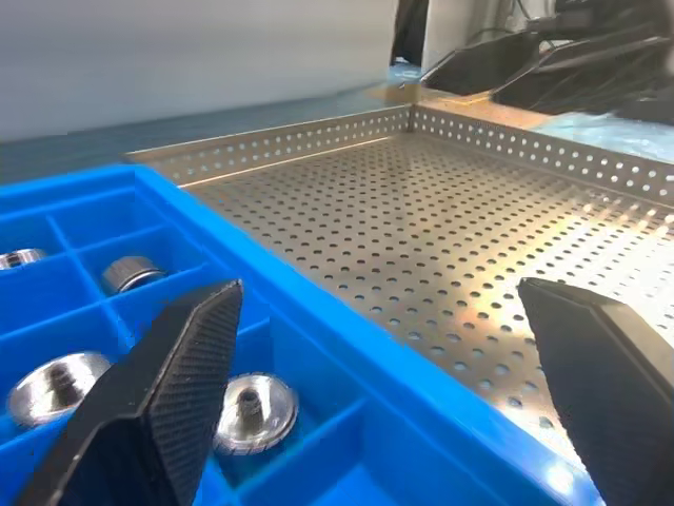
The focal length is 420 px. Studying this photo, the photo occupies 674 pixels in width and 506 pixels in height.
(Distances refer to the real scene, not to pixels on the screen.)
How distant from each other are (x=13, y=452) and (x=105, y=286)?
4.45 inches

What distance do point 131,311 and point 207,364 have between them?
0.452ft

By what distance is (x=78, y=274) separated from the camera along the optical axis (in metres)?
0.223

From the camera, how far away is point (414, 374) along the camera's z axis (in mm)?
135

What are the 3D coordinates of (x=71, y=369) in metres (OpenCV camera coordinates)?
(-0.110, 0.047, 0.168)

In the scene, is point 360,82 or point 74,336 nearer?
point 74,336

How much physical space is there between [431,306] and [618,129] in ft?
1.939

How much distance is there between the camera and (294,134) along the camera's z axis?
1.610ft

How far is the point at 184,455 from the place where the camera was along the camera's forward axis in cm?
6.8

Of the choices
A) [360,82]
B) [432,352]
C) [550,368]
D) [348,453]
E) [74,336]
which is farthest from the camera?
[360,82]

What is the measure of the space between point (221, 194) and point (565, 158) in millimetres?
389

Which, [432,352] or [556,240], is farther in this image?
[556,240]

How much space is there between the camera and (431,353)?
0.743ft

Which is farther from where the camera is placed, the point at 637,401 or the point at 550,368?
the point at 550,368

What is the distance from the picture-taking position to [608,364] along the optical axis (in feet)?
0.232

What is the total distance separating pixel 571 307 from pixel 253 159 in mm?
428

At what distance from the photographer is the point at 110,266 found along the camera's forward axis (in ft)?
0.782

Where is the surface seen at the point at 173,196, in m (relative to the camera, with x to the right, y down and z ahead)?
(-0.103, -0.037, 0.257)

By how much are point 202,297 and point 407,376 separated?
7.6 centimetres

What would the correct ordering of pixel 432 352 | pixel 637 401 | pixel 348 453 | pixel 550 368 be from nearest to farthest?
pixel 637 401, pixel 550 368, pixel 348 453, pixel 432 352

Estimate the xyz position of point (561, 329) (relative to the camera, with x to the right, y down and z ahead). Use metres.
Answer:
(0.047, 0.015, 0.086)

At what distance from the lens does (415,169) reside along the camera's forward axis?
49.1 cm

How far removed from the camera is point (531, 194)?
1.405ft
